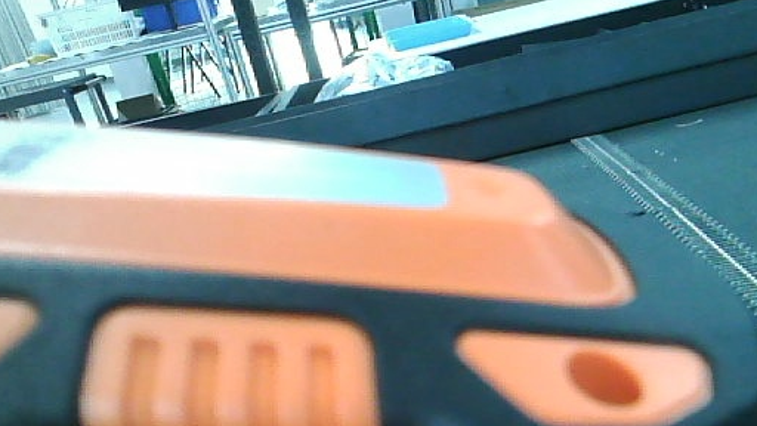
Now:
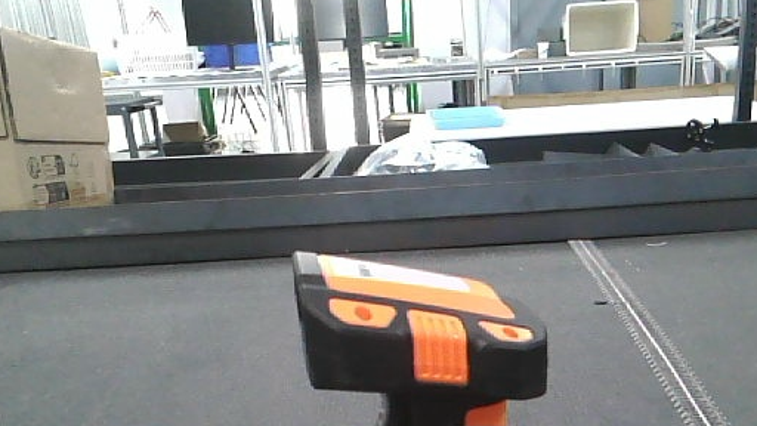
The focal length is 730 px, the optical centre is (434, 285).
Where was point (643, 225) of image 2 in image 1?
[668, 103]
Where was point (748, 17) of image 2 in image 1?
out of view
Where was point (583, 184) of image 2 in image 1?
[580, 60]
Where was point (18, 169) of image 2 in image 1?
out of view
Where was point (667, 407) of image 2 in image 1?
out of view
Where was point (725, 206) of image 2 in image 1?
out of view
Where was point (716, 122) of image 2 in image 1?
out of view
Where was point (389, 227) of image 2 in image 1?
hidden
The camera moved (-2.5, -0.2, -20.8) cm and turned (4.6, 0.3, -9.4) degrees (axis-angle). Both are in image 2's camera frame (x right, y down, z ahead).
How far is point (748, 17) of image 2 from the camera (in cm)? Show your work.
Match in image 1: out of view, so can't triangulate
Depth ≈ 178.3 cm
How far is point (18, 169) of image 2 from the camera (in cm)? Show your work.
Match in image 1: out of view, so can't triangulate
Depth ≈ 89.4 cm
